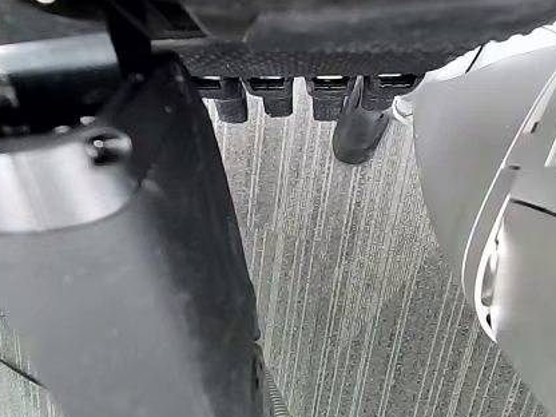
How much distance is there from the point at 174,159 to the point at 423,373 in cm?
74.1

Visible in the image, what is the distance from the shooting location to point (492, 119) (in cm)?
15.7

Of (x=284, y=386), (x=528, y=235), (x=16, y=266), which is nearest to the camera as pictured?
(x=16, y=266)

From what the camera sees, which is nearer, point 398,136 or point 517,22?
point 517,22

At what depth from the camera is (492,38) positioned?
5.7cm

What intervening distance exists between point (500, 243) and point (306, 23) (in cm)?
11.1

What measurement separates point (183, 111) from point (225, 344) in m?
0.038

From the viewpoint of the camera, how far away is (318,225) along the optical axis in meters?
0.649

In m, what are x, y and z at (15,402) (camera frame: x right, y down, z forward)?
(-0.558, 0.413, 0.893)

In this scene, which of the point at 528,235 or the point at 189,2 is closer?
the point at 189,2

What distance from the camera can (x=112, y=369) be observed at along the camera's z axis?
5.6cm

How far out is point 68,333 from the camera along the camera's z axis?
0.173ft

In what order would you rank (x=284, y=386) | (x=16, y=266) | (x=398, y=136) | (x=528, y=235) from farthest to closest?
(x=284, y=386), (x=398, y=136), (x=528, y=235), (x=16, y=266)

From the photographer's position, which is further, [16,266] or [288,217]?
[288,217]

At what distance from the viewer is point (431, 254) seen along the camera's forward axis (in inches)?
24.59

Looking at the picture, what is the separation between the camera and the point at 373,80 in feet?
0.353

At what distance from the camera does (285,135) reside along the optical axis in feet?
2.023

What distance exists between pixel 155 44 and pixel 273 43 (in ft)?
0.066

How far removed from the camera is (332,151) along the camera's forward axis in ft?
2.000

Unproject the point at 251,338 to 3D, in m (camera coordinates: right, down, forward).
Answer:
(-0.005, 0.026, 0.081)

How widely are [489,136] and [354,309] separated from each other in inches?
22.13

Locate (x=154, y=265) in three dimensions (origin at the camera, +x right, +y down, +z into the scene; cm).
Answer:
(-1.5, 0.7, 5.1)

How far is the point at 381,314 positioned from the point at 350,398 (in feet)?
0.586
